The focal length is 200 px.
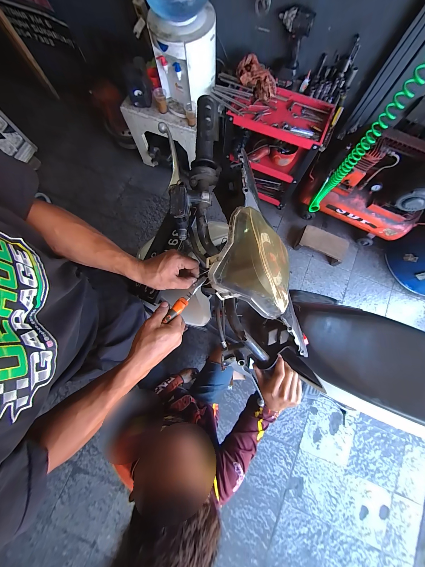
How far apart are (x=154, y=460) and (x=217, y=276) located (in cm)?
47.1

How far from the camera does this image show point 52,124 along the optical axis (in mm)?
1515

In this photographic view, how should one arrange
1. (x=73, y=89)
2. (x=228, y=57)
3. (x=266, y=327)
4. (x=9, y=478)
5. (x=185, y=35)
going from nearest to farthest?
(x=9, y=478)
(x=266, y=327)
(x=185, y=35)
(x=228, y=57)
(x=73, y=89)

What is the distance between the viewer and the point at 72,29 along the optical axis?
1.202 metres

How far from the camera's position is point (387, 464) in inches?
44.92

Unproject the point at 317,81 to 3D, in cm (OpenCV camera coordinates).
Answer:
(49.5, -95.3, 93.9)

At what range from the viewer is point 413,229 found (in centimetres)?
116.4

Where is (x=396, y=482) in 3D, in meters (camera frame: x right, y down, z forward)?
(1.041, 1.128, 1.127)

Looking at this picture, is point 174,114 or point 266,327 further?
point 174,114

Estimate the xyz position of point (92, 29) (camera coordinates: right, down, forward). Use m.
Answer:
(-0.699, -1.483, 1.160)

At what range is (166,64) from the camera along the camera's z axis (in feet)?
3.070

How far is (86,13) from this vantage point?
1.107 m

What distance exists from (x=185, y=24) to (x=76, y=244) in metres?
1.089

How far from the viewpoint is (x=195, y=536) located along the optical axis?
0.340m

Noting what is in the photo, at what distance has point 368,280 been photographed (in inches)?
53.25

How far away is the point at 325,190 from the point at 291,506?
5.833ft

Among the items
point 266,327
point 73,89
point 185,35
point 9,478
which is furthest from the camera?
point 73,89

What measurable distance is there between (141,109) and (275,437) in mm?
2024

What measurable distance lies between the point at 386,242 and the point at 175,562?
67.04 inches

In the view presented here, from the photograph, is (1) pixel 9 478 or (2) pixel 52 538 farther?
(2) pixel 52 538

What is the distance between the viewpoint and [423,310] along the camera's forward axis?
51.14 inches

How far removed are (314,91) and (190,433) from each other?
1485 millimetres
